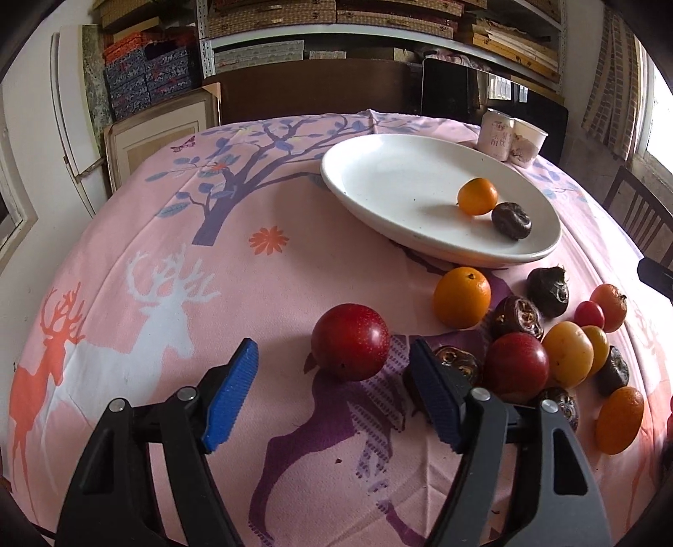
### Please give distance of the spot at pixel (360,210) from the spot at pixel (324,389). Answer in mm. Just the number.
116

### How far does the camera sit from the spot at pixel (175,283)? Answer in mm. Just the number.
174

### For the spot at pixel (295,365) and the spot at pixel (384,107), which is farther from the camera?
spot at pixel (384,107)

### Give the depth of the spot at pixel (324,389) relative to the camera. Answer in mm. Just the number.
128

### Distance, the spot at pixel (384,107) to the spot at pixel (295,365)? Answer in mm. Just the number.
1153

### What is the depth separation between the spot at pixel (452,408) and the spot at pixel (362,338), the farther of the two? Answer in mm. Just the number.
48

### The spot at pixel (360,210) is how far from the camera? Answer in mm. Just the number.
173

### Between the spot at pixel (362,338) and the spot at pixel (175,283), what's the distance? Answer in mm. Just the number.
149

